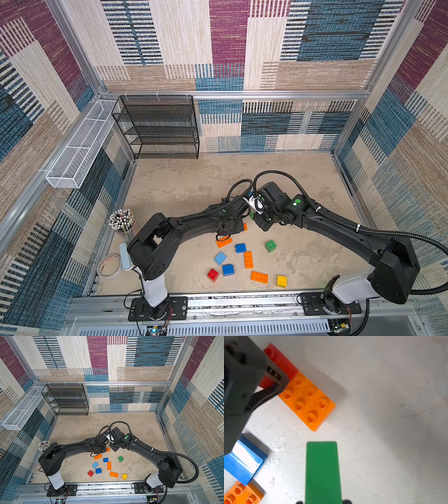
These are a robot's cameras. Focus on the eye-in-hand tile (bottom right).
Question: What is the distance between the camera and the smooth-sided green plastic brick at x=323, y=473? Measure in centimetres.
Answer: Depth: 9.1 centimetres.

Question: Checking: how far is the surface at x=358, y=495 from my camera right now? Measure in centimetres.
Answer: About 21.7 centimetres.

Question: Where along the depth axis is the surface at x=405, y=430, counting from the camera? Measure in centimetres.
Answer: Maybe 21.6 centimetres.

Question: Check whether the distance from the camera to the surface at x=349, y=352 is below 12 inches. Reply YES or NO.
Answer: YES

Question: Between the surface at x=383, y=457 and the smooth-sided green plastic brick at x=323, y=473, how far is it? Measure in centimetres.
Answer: About 13.8 centimetres, straight-line.

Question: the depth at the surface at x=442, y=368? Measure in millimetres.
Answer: About 214 millimetres.

